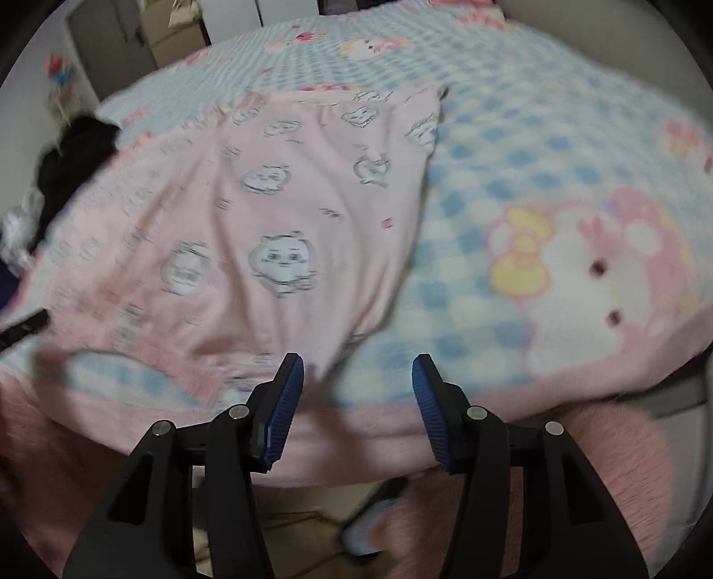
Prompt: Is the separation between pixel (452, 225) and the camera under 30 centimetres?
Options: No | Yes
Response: Yes

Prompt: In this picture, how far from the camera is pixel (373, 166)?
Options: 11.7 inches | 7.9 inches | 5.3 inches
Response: 7.9 inches

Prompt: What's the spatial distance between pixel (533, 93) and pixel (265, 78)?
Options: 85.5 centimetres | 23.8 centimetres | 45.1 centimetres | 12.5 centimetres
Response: 45.1 centimetres

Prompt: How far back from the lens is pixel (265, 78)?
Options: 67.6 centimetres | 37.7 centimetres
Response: 37.7 centimetres

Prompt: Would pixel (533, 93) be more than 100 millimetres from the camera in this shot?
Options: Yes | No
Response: Yes

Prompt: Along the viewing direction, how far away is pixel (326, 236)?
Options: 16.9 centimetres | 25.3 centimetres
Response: 16.9 centimetres

